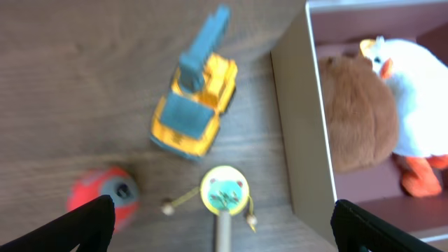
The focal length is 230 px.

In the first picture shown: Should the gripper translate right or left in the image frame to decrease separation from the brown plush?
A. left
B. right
B. right

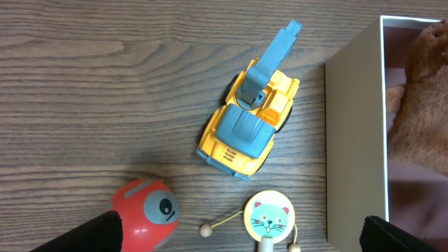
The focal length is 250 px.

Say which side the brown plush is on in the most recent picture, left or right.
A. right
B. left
A. right

